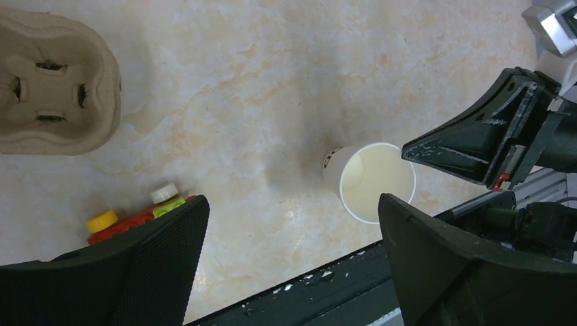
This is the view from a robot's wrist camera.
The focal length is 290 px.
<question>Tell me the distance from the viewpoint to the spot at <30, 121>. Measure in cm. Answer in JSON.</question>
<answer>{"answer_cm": 24.6}</answer>
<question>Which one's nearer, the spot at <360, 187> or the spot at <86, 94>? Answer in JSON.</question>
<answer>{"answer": "spot at <86, 94>"}</answer>
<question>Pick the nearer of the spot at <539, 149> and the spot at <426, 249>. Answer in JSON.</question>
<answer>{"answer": "spot at <426, 249>"}</answer>
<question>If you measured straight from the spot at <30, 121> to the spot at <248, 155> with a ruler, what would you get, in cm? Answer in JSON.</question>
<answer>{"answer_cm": 20.8}</answer>
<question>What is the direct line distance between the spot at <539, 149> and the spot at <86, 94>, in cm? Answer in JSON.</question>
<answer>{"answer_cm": 38.9}</answer>
